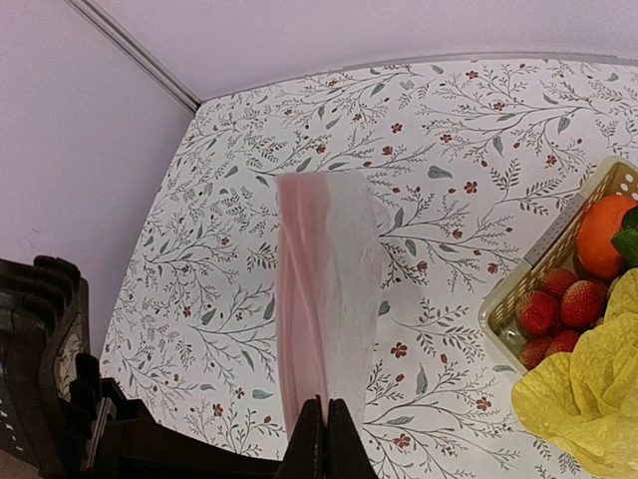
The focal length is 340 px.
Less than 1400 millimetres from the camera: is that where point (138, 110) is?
Yep.
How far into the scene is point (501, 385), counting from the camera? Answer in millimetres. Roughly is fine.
273 millimetres.
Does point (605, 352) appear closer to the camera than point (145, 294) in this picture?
Yep.
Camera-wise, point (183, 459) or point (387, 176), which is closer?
Point (183, 459).
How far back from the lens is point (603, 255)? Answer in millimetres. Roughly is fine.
216 millimetres.
